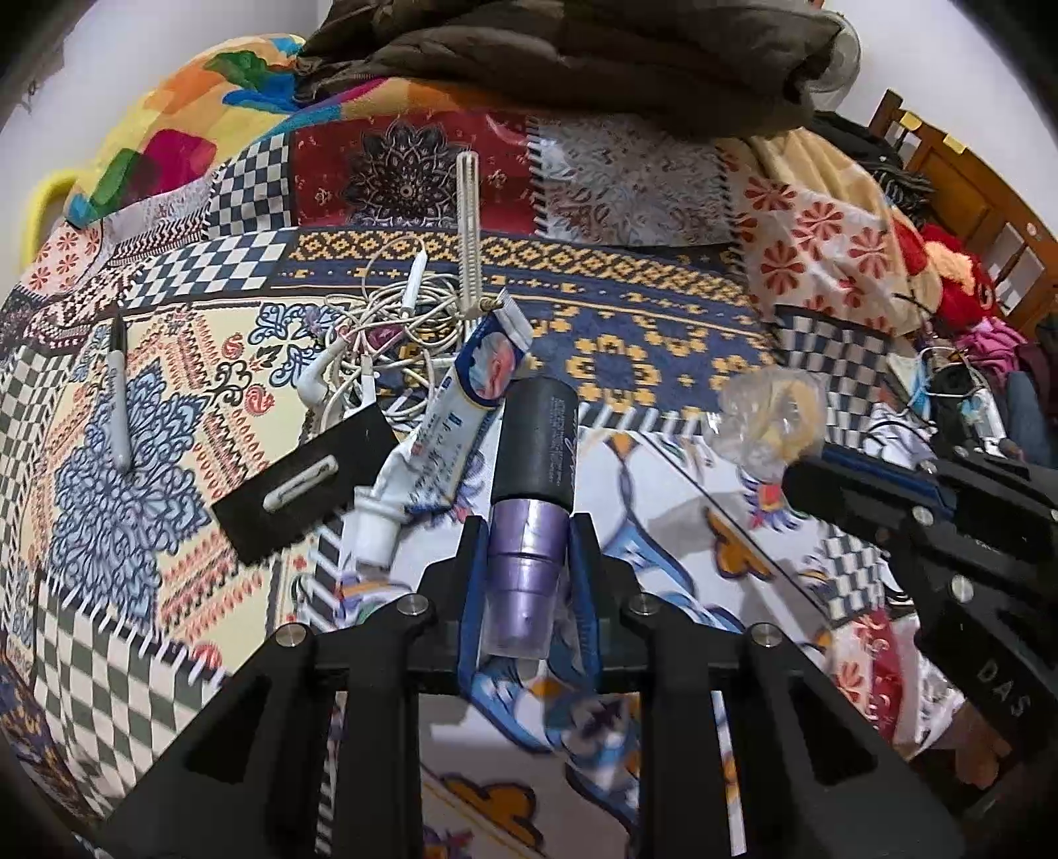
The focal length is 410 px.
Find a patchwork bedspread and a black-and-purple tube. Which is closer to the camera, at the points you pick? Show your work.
Patchwork bedspread: pixel (629, 344), depth ≈ 18.5 cm
Black-and-purple tube: pixel (533, 489), depth ≈ 11.3 cm
Depths: 11.3 < 18.5
Closer to the camera: black-and-purple tube
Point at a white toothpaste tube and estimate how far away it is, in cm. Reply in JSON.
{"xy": [457, 423], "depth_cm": 13.6}
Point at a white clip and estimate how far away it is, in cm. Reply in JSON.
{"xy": [298, 483], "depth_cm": 11.8}
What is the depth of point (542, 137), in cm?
24.7
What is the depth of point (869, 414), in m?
0.26
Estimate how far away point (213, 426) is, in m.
0.13
